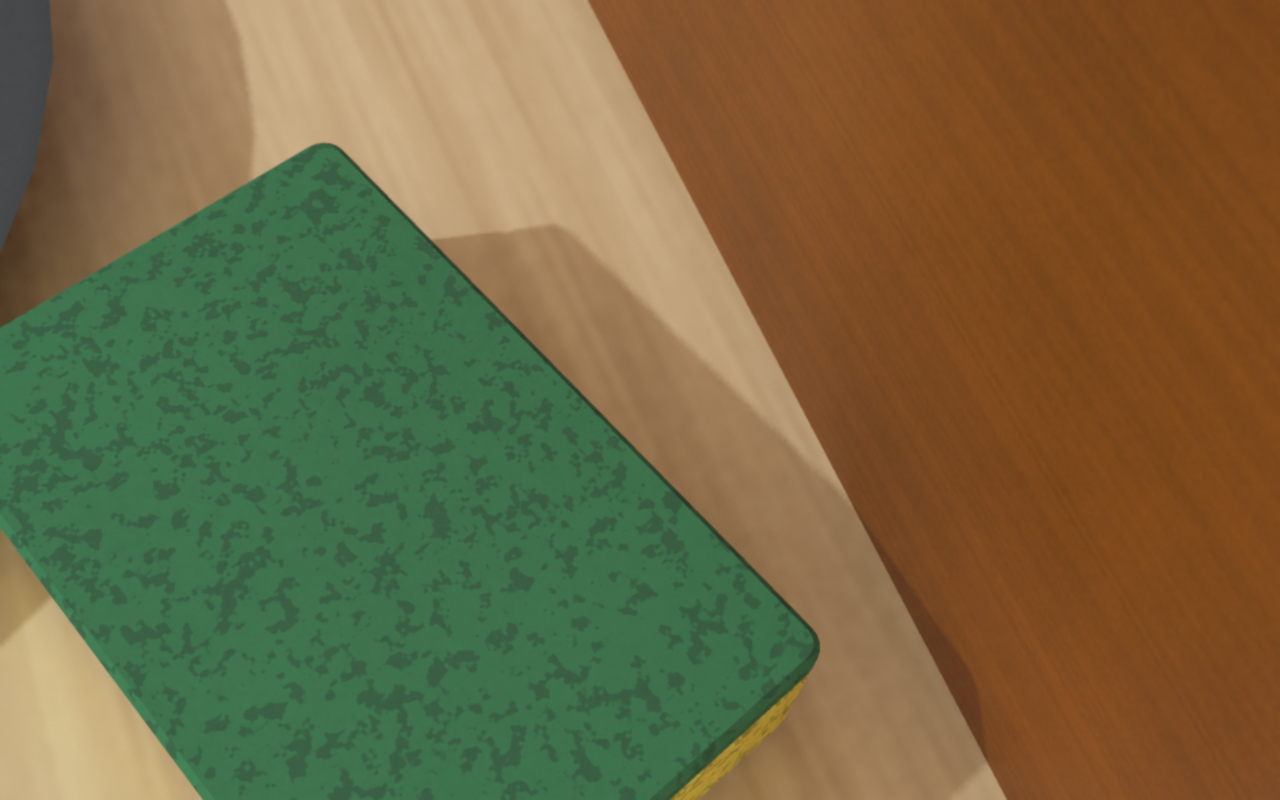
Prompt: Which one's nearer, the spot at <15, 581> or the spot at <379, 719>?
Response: spot at <379, 719>

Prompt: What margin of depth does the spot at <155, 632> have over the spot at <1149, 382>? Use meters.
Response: 0.034

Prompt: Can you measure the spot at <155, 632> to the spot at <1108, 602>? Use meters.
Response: 0.109

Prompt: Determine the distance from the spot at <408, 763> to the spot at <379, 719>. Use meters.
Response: 0.006

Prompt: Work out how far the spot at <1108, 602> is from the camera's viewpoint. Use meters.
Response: 0.151

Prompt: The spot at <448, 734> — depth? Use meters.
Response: 0.162

